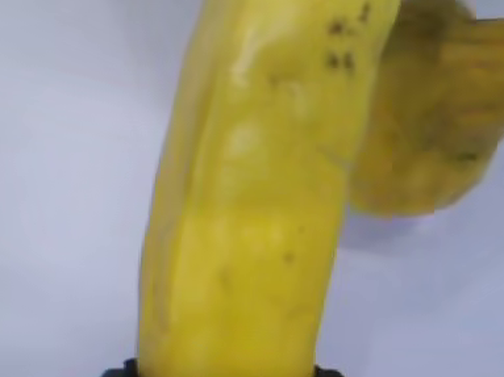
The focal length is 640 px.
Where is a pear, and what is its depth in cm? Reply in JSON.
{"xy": [448, 103], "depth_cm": 18.4}
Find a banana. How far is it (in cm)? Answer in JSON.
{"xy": [244, 247], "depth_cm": 9.4}
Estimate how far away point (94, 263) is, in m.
0.246
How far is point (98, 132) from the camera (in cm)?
23.4
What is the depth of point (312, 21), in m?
0.092
